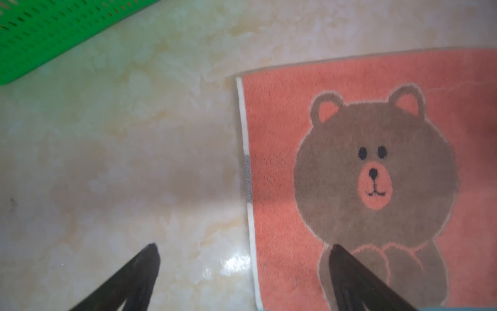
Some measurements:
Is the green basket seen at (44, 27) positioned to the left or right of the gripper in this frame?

left

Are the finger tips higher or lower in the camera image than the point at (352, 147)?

lower

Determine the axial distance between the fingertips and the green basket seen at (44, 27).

5 inches

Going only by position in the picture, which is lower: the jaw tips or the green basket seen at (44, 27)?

the jaw tips

